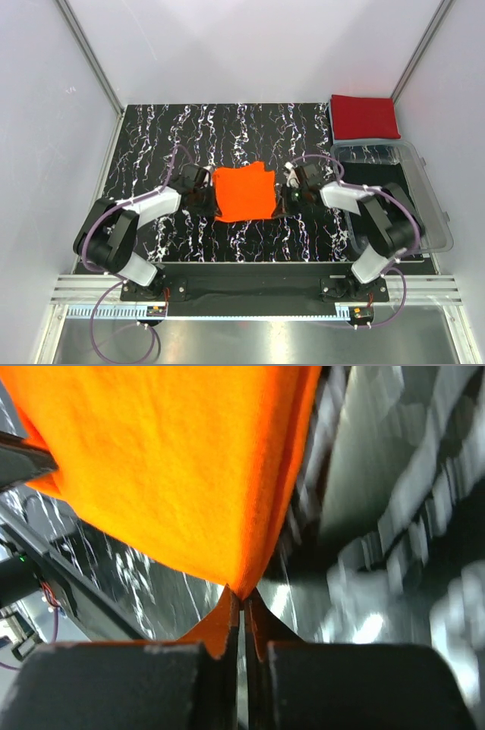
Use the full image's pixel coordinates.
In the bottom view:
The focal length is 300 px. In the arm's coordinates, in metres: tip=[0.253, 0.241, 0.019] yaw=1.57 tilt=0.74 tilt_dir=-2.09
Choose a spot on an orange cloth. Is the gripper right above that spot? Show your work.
Orange cloth: at (174, 472)
Going straight down, the gripper lands at: (256, 578)
Offset right in the image ~ -0.046 m
Offset up in the image ~ 0.051 m
Image right, in the arm's axes = (cos(yaw), sin(yaw)) = (cos(1.57), sin(1.57)) = (0.001, 1.000)
Image up, in the arm's axes = (-sin(yaw), cos(yaw)) = (-1.000, 0.001)
Move = offset right * image right + offset up * image up = -0.046 * (0.001, 1.000) + 0.051 * (-1.000, 0.001) = (-0.051, -0.046) m
Goal = tip + move = (0.253, 0.241) + (-0.051, -0.046) = (0.202, 0.195) m
Length of the move = sqrt((-0.051)**2 + (-0.046)**2) = 0.069 m
Lined up (within 0.02 m)? 0.069 >= 0.02, so no
